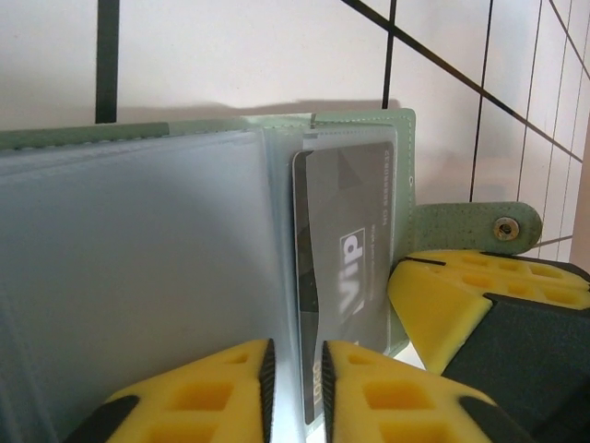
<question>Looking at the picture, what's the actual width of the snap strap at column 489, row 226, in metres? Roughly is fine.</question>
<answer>I'd put it at 0.02 metres.</answer>
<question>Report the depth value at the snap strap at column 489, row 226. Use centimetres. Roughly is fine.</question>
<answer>15 centimetres or so.</answer>
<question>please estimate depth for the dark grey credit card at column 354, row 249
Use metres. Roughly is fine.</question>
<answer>It's about 0.12 metres away.</answer>
